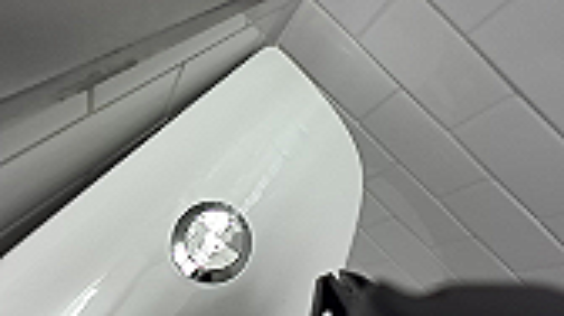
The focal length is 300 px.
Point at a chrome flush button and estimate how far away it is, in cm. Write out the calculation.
Position in the image: (209, 240)
Endpoints: (172, 242), (250, 242)
Span in pixels = 250 - 172 = 78 px
Real span ≈ 5.7 cm
Distance = focal length × real span / span in pixels = 300 × 5.7 / 78 = 21.9 cm
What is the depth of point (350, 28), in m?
0.340
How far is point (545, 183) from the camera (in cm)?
33.4
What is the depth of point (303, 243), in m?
0.256
